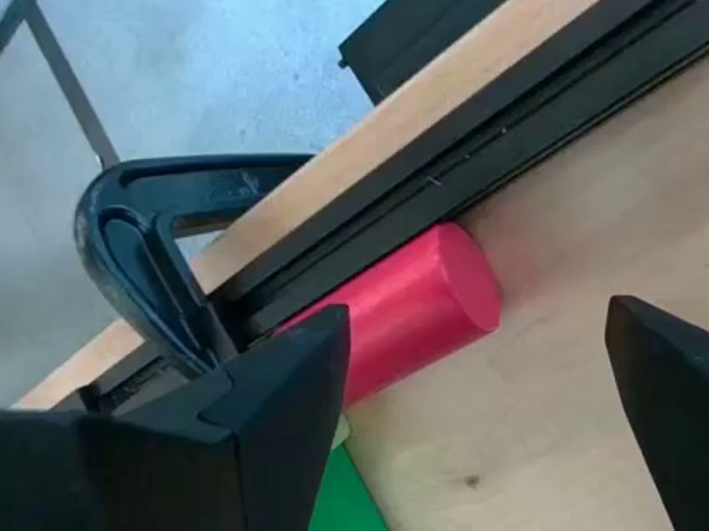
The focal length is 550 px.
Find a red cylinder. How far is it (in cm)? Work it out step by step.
Location: (407, 318)
Edges: (366, 271), (426, 365)
Apparent size = √((426 − 366)² + (365 − 271)²) = 112 px
Real size ≈ 2.8 cm
Distance from the camera = focal length × real size ÷ apparent size = 550 × 2.8 ÷ 112 = 13.8 cm
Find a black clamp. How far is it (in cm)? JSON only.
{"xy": [166, 250], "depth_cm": 16.9}
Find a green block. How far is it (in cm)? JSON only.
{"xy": [344, 489], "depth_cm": 17.2}
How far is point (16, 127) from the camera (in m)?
1.614
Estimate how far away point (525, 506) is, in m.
0.158
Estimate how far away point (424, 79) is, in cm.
14.1
